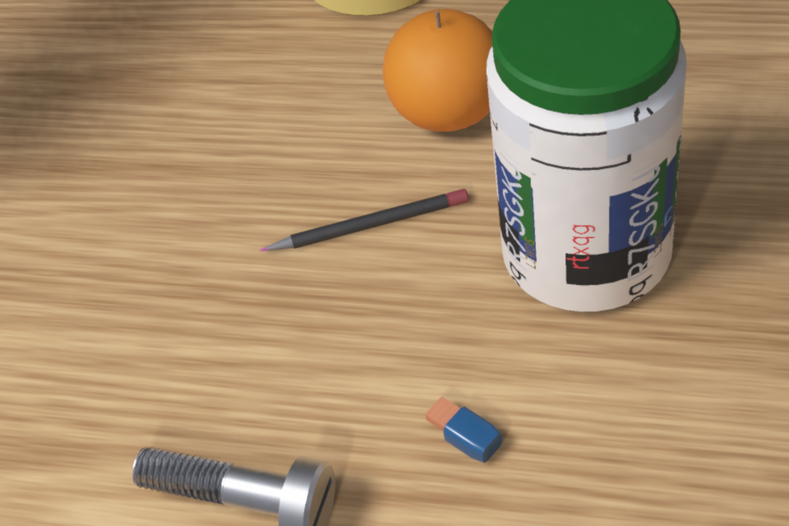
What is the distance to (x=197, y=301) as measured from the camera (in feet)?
2.21

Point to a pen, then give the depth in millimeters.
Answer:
(371,220), 685 millimeters

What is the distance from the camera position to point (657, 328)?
24.63 inches

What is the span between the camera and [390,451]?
1.967 ft

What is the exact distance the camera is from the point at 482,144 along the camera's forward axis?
722 mm

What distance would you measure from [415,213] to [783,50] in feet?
0.81

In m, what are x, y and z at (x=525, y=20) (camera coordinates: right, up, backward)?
(0.058, 0.107, -0.553)

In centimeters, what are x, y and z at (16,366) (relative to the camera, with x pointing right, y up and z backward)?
(-20.0, -5.5, -66.0)

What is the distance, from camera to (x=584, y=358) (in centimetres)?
62.0

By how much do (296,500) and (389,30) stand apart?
14.00 inches

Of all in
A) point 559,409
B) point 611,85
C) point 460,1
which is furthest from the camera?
point 460,1

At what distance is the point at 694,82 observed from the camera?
73.3 centimetres

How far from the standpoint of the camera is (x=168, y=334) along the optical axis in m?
0.66

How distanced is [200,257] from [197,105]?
0.12 meters

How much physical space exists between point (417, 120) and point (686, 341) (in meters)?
0.20

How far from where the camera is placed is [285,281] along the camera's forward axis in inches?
26.56

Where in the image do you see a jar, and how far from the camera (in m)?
[587, 145], 0.539 m

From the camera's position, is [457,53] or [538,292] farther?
[457,53]

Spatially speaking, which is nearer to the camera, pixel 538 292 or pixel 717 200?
pixel 538 292
